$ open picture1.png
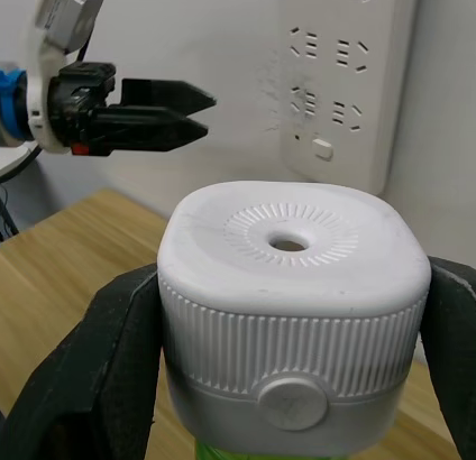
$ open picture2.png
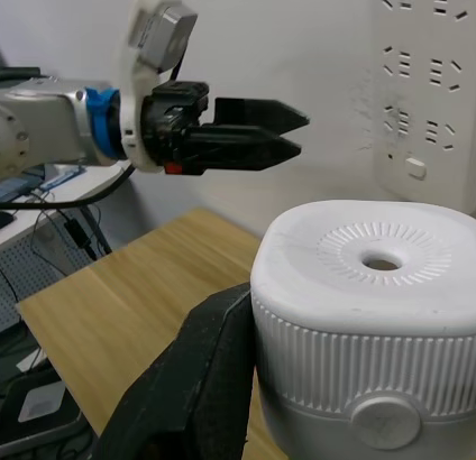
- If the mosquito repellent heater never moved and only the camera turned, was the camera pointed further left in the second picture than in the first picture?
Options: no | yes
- yes
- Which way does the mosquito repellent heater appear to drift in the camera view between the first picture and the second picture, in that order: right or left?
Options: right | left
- right
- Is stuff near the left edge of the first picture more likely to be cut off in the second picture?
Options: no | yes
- no
